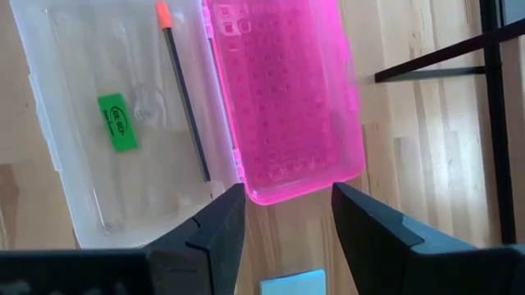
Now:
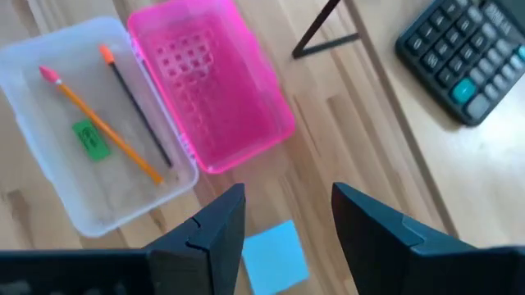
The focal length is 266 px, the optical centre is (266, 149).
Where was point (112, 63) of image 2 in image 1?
[168, 29]
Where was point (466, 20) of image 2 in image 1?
out of view
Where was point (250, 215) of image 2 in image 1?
[281, 254]
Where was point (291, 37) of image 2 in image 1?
[379, 51]
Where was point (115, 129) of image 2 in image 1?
[151, 115]
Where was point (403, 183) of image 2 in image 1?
hidden
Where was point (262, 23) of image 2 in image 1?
[353, 28]
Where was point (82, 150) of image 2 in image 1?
[104, 133]
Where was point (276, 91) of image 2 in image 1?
[352, 118]
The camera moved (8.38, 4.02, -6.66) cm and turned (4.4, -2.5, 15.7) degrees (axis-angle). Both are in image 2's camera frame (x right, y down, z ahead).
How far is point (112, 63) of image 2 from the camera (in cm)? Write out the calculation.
Match in image 1: (168, 29)
Lens distortion: small
With the camera's turn undone = (168, 29) rotated by (-4.4, 2.5, -15.7) degrees = (159, 82)
Shift in x = 159 - 112 = 47 px
Pixels from centre = 159 - 266 = -107 px
Depth = (focal length * move right - pixels from centre * move ahead) / shift = (266 * 8.38 - (-107) * (-6.66)) / 47 = (2229.08 - 712.62) / 47 = 1516.46 / 47 = 32.3 cm
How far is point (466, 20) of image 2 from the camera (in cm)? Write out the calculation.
Match in image 1: out of view, so can't triangulate
Depth by eye ≈ 25.3 cm
